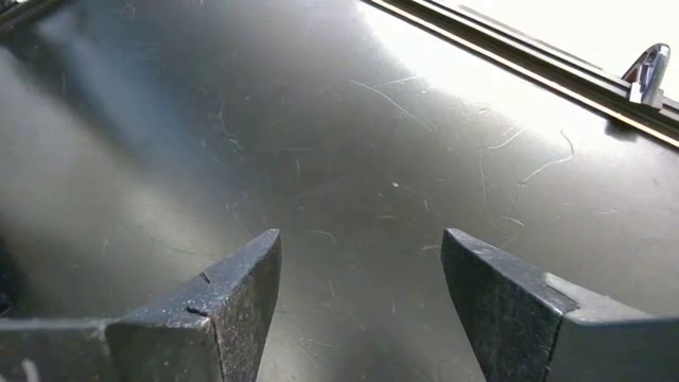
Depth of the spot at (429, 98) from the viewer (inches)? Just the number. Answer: 14.3
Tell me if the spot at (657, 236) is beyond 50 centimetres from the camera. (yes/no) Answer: No.
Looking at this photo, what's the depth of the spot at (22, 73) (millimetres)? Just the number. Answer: 458
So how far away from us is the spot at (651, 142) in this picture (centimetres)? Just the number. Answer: 31.3
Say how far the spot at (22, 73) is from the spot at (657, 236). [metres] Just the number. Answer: 0.728
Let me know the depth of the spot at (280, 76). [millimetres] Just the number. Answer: 401
